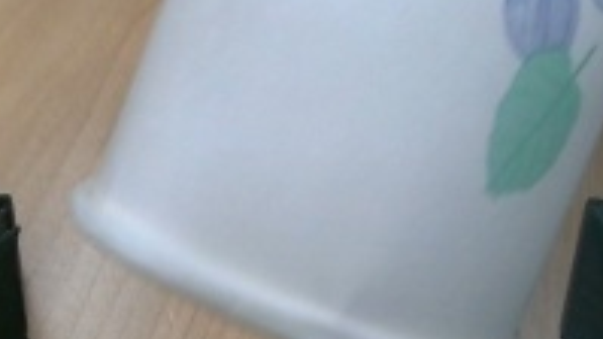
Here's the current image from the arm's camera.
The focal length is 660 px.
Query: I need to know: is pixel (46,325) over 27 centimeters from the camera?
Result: no
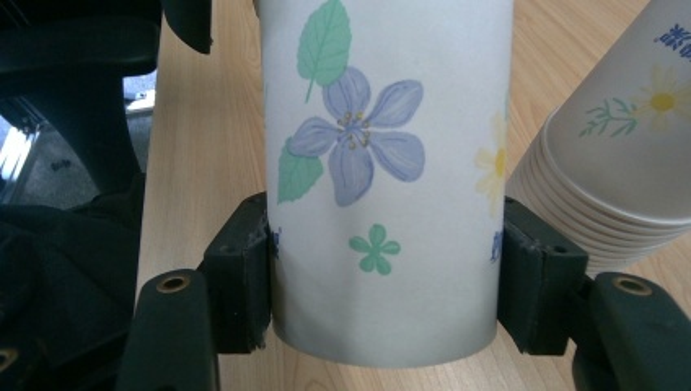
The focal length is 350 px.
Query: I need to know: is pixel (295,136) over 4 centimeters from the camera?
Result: yes
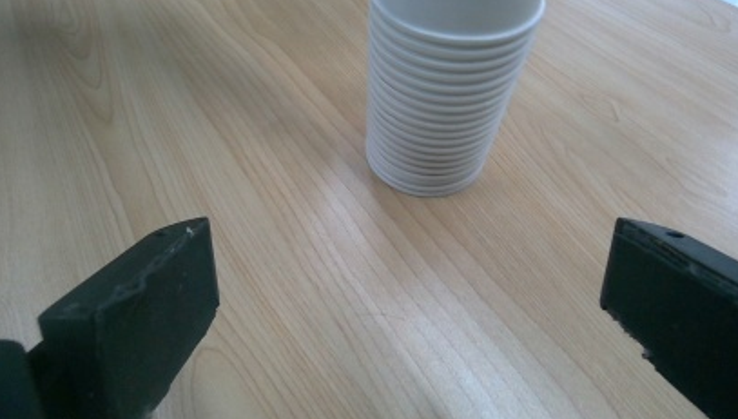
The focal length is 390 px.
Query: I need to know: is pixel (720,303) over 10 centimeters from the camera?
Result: no
